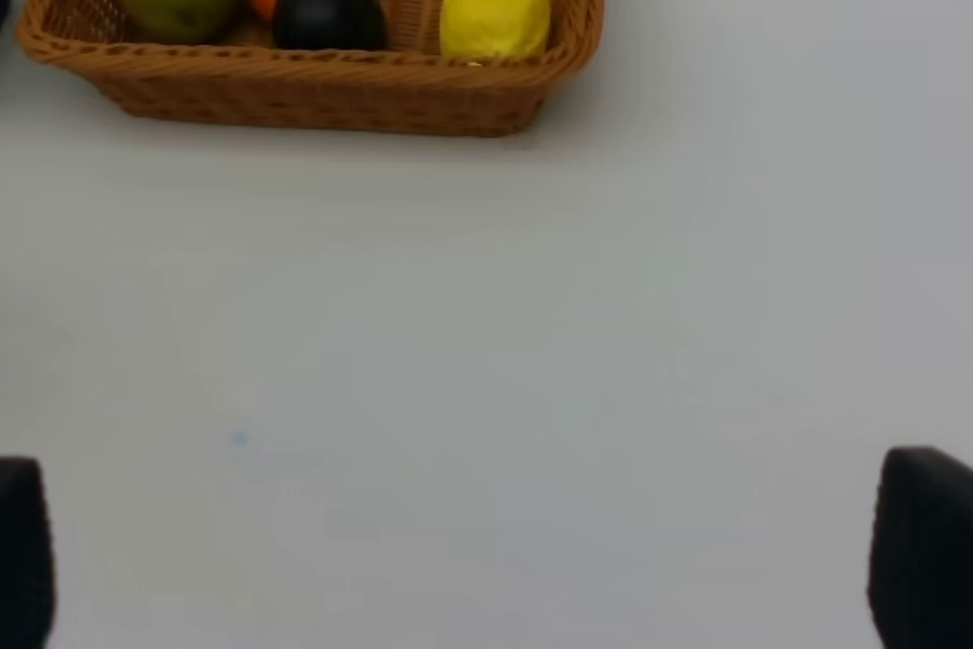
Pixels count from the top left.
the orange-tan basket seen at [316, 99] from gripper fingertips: 42.2 centimetres
